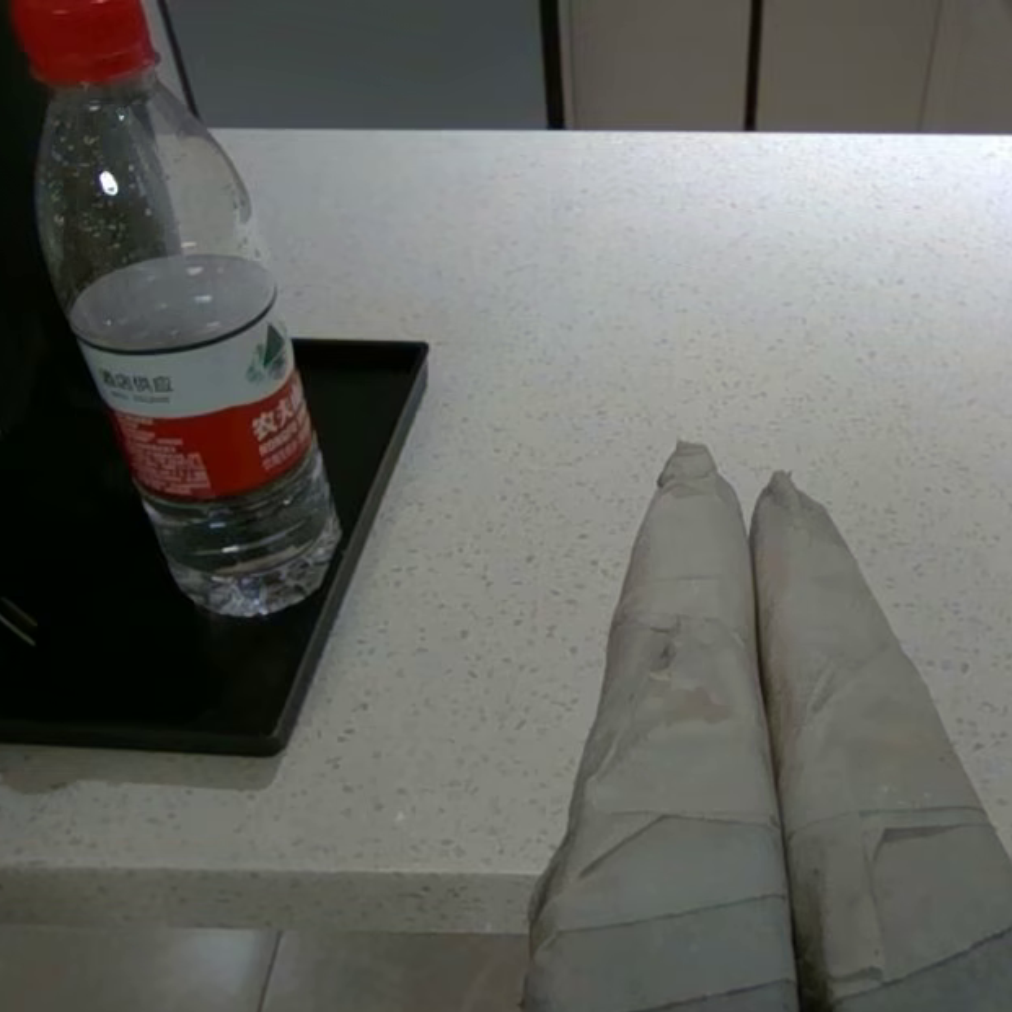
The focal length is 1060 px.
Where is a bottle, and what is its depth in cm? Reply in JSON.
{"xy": [154, 255], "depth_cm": 30.9}
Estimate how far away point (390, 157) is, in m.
0.727
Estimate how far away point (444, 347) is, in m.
0.548
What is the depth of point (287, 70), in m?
1.808
